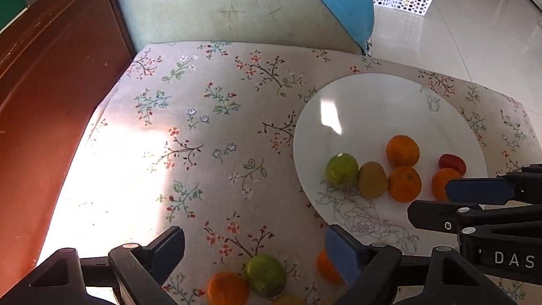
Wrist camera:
Query: From this view, does the green fruit at pixel (341, 171) appear narrower than 0.04 metres?
Result: Yes.
Query: For moving the green fruit at pixel (341, 171) to the white plate at pixel (357, 114), state the direction in the image: up or down.
Result: Up.
